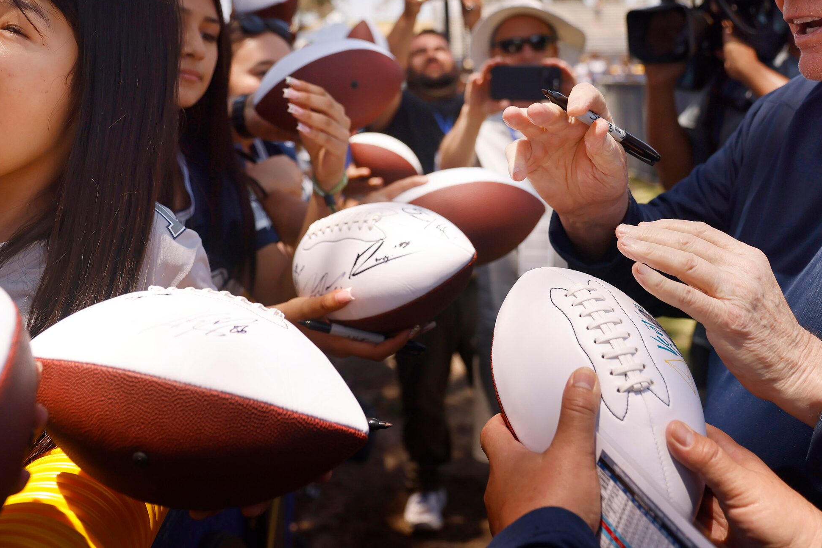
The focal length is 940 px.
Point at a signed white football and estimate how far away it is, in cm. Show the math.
Location: (194, 399)
Edge pixels: (44, 370), (368, 431)
Apparent size = sqrt((368 - 44)^2 + (431 - 370)^2) = 330 px
Actual size: about 23.2 cm
Distance from the camera = focal length * actual size / apparent size = 940 * 23.2 / 330 = 66.1 cm
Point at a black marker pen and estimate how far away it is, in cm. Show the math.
Location: (614, 132)
Edge pixels: (540, 90), (659, 159)
Apparent size = sqrt((659 - 540)^2 + (159 - 90)^2) = 138 px
Actual size: about 13.0 cm
Distance from the camera = focal length * actual size / apparent size = 940 * 13.0 / 138 = 88.6 cm
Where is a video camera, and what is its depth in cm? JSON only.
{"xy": [702, 6], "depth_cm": 158.4}
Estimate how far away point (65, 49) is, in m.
0.833
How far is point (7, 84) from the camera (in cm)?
79.3
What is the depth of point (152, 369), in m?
0.649
